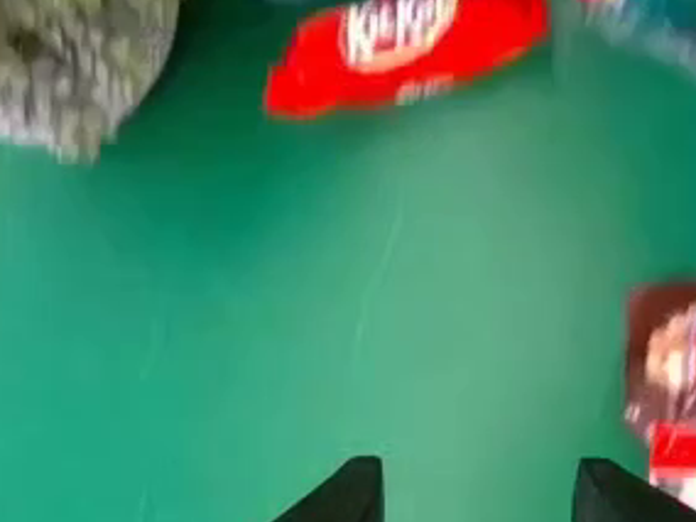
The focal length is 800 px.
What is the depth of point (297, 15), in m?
0.256
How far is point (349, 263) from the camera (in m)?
0.244
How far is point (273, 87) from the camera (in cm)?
23.0
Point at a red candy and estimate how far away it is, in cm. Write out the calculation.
Position in the image: (383, 52)
Edge pixels: (269, 84), (547, 5)
Size in pixels = sqrt((547 - 269)**2 + (84 - 5)**2) = 289 px
True size ~ 8.2 cm
Depth = focal length * true size / size in pixels = 800 * 8.2 / 289 = 22.7 cm
